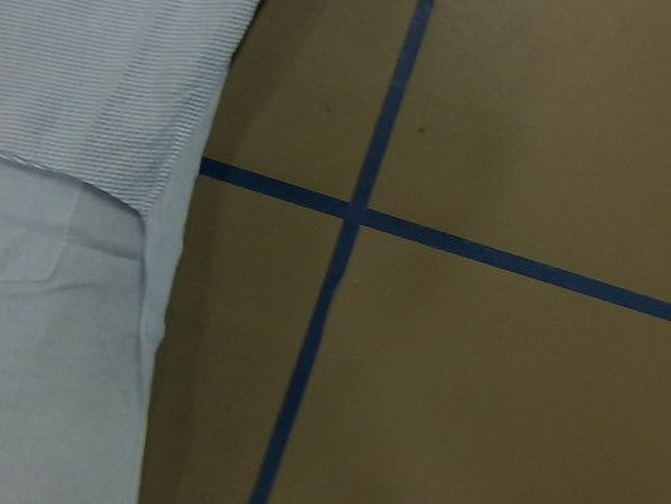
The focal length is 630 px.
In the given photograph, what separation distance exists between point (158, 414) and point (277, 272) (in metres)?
0.101

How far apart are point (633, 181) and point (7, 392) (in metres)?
0.366

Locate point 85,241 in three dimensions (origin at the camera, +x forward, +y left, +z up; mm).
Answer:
(354, 135, 6)

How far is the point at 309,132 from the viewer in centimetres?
35.7

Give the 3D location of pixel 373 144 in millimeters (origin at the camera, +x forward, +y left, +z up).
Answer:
(357, -22, 61)

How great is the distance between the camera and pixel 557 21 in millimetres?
353

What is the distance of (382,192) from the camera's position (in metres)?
0.357

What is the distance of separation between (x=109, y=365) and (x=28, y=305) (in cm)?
5.4

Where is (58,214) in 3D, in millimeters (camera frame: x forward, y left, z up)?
(354, 150, 20)

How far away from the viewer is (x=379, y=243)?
358 mm

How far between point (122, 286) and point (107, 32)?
14.1 cm

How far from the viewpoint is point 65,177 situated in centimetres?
35.4

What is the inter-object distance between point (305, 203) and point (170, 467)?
0.535ft

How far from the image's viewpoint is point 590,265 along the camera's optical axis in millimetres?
356

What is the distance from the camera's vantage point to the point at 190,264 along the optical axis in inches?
14.16

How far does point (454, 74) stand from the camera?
355 mm

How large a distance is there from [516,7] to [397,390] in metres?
0.229

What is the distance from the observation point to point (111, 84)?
0.350m
